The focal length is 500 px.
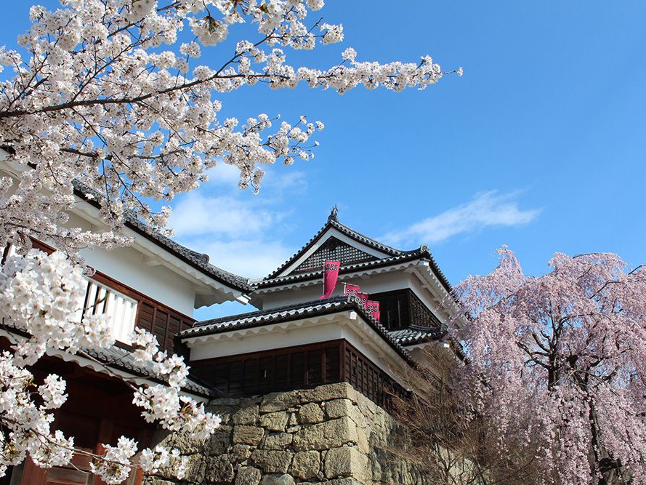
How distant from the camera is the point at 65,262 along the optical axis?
239cm

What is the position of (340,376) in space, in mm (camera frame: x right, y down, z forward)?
(258, 1992, 7474)

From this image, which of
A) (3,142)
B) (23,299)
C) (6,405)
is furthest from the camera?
(3,142)

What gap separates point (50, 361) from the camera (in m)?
5.81

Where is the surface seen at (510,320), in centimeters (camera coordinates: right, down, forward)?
(323, 134, 870)

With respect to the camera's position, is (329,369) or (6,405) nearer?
(6,405)

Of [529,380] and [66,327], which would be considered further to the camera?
[529,380]

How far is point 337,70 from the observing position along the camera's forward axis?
3760 millimetres

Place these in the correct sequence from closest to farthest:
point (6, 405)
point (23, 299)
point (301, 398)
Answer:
1. point (23, 299)
2. point (6, 405)
3. point (301, 398)

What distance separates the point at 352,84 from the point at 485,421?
6.37 metres

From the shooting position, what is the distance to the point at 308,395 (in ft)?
24.5

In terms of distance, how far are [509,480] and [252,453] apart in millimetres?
3772

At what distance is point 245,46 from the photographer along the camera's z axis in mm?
3562

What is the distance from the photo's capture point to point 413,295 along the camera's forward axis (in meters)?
12.8

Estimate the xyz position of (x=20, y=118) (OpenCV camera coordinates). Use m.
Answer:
(-1.94, -0.79, 3.19)

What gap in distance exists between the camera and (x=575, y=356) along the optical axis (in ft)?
27.4

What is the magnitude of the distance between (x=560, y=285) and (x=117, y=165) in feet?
24.5

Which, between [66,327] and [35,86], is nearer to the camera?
[66,327]

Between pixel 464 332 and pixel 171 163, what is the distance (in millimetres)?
6961

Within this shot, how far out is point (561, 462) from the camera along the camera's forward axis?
24.8ft

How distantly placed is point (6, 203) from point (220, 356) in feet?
17.1

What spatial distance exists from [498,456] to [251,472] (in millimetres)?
3685

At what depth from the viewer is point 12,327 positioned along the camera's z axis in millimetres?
4705
